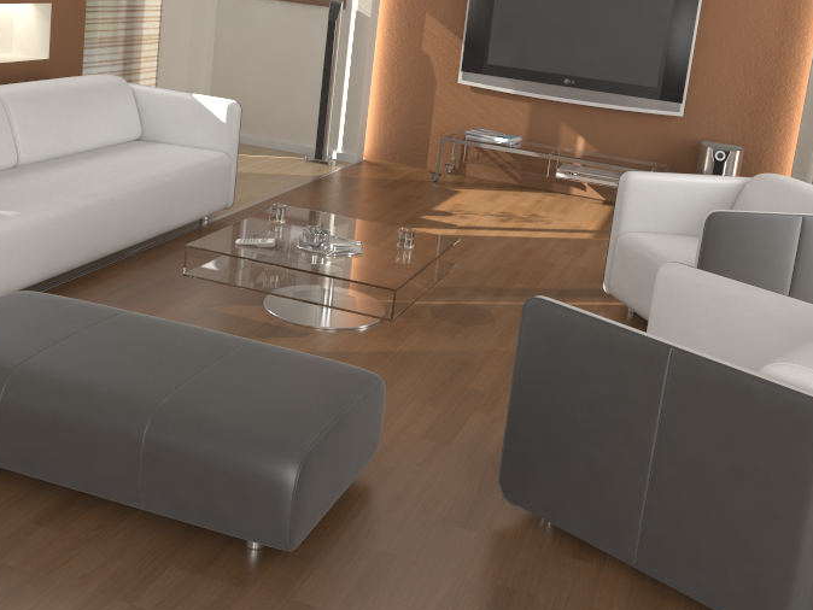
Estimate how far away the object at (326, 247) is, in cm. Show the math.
Opposite edges: (297, 244), (361, 246)
Physical size ≈ 27.0 cm
Apparent size = √((361 - 297)² + (246 - 244)²) = 64 px
Focal length ≈ 1070 px
Distance from the camera = focal length · physical size / apparent size = 1070 · 27.0 / 64 = 451.4 cm
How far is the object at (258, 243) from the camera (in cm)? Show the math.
Opposite edges: (235, 242), (275, 242)
Physical size ≈ 16.6 cm
Apparent size = 275 - 235 = 40 px
Distance from the camera = focal length · physical size / apparent size = 1070 · 16.6 / 40 = 444.1 cm
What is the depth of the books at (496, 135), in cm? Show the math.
Opposite edges: (465, 131), (520, 141)
Physical size ≈ 39.6 cm
Apparent size = √((520 - 465)² + (141 - 131)²) = 56 px
Distance from the camera = focal length · physical size / apparent size = 1070 · 39.6 / 56 = 756.6 cm
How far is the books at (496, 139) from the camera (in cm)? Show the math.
Opposite edges: (465, 133), (520, 142)
Physical size ≈ 39.4 cm
Apparent size = √((520 - 465)² + (142 - 133)²) = 56 px
Distance from the camera = focal length · physical size / apparent size = 1070 · 39.4 / 56 = 752.8 cm
